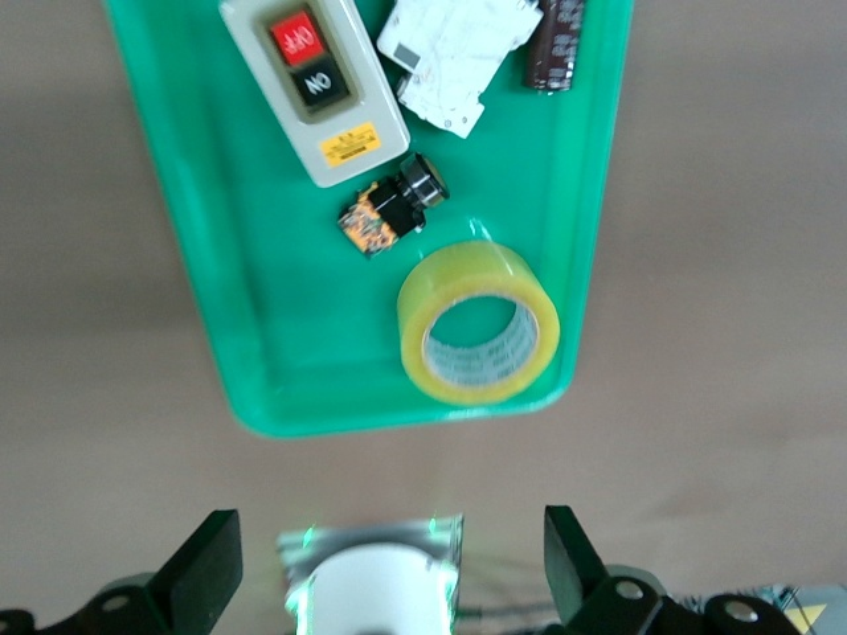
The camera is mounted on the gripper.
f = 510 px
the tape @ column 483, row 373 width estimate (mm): 106
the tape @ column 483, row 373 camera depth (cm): 38.6
